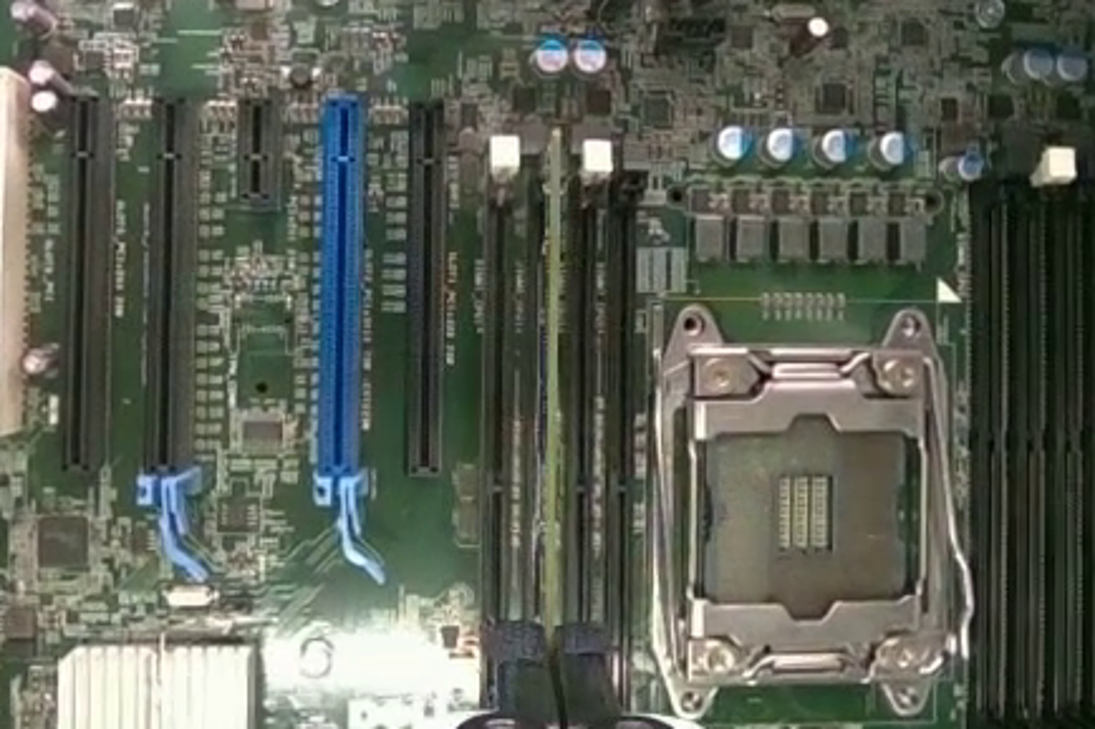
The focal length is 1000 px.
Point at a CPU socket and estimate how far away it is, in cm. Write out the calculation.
Location: (806, 536)
Opposite edges: (807, 348), (811, 683)
Size in pixels = sqrt((811 - 807)^2 + (683 - 348)^2) = 335 px
True size ≈ 8.4 cm
Depth = focal length * true size / size in pixels = 1000 * 8.4 / 335 = 25.1 cm
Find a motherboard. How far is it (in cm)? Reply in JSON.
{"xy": [362, 303], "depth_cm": 24.5}
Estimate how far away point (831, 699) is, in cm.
25.0
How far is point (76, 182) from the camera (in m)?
0.24
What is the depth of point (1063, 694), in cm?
25.0
